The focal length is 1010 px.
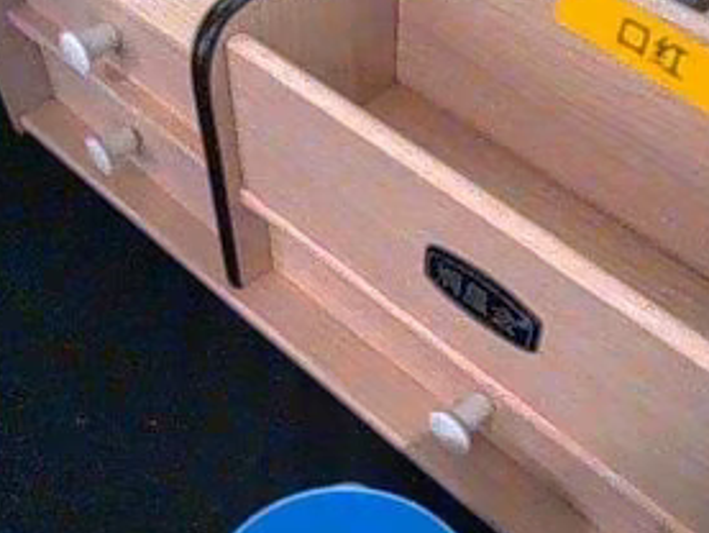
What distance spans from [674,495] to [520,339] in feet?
0.139

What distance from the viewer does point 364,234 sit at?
22.7 cm

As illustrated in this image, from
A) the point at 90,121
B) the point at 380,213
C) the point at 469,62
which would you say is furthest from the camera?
the point at 90,121

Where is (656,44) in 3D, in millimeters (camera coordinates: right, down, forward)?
(62, -46, 211)

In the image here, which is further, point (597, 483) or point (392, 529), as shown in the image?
point (597, 483)

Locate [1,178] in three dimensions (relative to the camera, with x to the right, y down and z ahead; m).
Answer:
(-0.114, -0.028, 0.325)

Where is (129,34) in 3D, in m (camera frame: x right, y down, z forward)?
(-0.057, -0.058, 0.257)

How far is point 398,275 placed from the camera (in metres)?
0.226

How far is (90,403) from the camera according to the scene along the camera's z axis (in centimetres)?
27.0

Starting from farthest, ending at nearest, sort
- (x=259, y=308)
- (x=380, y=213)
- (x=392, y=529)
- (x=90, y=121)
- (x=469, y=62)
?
(x=90, y=121) → (x=259, y=308) → (x=469, y=62) → (x=380, y=213) → (x=392, y=529)

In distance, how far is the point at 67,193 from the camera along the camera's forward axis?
32.0 cm

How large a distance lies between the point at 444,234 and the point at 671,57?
0.196ft

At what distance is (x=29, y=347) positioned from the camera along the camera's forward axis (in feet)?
0.925

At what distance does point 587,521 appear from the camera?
23.8 cm

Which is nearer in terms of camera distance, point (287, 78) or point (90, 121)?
point (287, 78)

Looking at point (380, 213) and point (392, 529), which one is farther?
point (380, 213)

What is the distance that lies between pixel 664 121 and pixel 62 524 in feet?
0.563

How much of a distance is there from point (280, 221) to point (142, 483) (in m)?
0.075

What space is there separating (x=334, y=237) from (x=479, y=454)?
0.066 m

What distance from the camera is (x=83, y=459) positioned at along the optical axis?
0.850 ft

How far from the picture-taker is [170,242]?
0.986ft

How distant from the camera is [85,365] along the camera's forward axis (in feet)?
0.912

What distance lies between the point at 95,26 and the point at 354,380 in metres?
0.116
